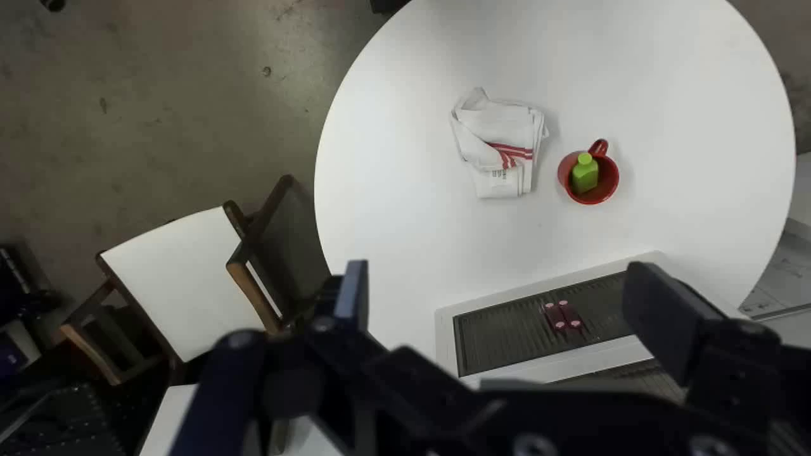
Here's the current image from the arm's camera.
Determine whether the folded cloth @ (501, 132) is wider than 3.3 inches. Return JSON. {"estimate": true}
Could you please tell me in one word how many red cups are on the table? One
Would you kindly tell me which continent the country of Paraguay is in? South America
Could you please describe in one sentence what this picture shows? A round white table seen from above holds a folded cloth, a red cup with a green object inside, and a white-framed dark rack, with a chair beside it and dark gripper parts in the foreground.
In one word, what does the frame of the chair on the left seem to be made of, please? Wood
